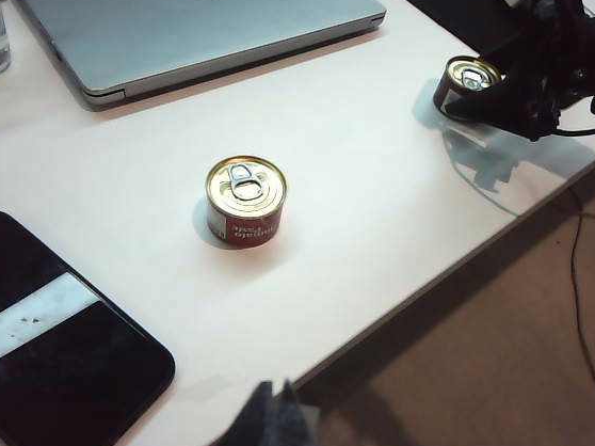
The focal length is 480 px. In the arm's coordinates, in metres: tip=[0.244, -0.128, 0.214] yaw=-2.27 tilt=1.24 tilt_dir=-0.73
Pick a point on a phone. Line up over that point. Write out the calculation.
Phone: at (68, 370)
Going straight down, the gripper lands: below the image
Offset right in the image ≈ -0.107 m
Offset up in the image ≈ 0.072 m
Image right, in the arm's axes = (cos(yaw), sin(yaw)) = (cos(-2.27), sin(-2.27)) = (-0.644, -0.765)
Image up, in the arm's axes = (-sin(yaw), cos(yaw)) = (0.765, -0.644)
Move = offset right · image right + offset up · image up = -0.107 · (-0.644, -0.765) + 0.072 · (0.765, -0.644) = (0.124, 0.035) m
Target = tip + move = (0.244, -0.128) + (0.124, 0.035) = (0.368, -0.093) m
Length of the move = √(0.124² + 0.035²) = 0.129 m
Lined up before moving (within 0.02 m)? 0.129 ≥ 0.02, so no
